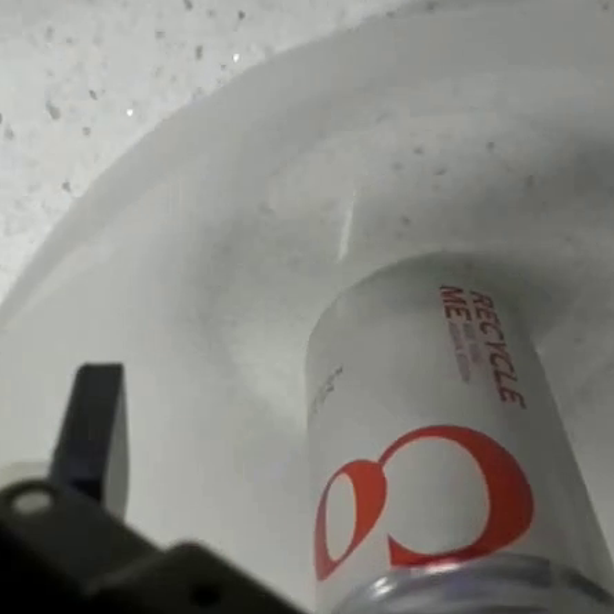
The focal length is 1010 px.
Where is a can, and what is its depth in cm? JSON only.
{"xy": [458, 536], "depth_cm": 18.0}
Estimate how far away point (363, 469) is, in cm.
20.4
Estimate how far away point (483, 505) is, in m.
0.185
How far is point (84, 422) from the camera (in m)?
0.139
